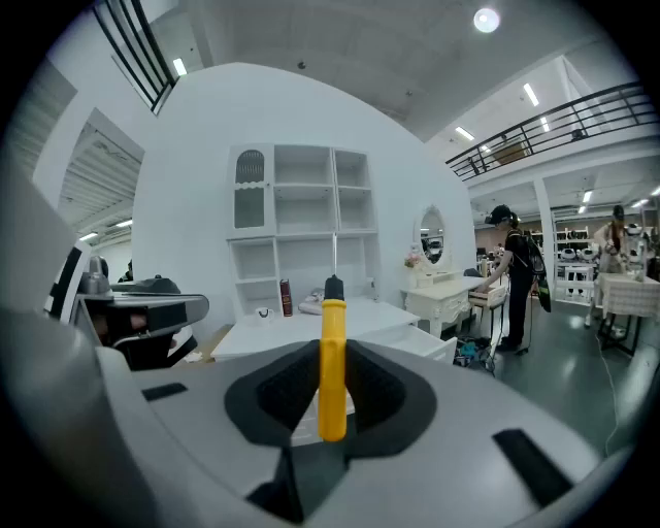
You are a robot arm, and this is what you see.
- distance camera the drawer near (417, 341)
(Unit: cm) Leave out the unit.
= 70.8
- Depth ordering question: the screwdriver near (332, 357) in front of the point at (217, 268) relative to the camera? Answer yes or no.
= Yes
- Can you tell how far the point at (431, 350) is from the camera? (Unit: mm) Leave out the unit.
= 503
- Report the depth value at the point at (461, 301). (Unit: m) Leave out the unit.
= 1.123
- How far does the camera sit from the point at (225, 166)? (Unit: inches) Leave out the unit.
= 39.5
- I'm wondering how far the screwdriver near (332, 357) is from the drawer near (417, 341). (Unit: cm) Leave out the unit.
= 82.8
